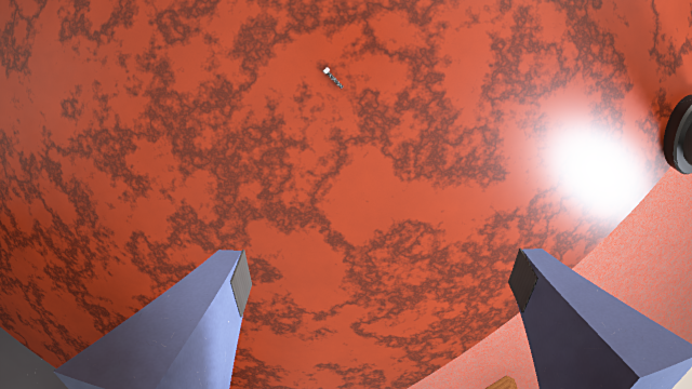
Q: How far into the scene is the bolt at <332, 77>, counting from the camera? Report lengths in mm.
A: 250 mm
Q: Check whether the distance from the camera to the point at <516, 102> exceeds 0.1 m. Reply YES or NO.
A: YES
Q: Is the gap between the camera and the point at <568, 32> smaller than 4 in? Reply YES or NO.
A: NO
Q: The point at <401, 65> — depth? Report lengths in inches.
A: 9.8 in
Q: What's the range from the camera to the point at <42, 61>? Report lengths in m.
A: 0.230 m
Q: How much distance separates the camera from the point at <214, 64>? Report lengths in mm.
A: 246 mm
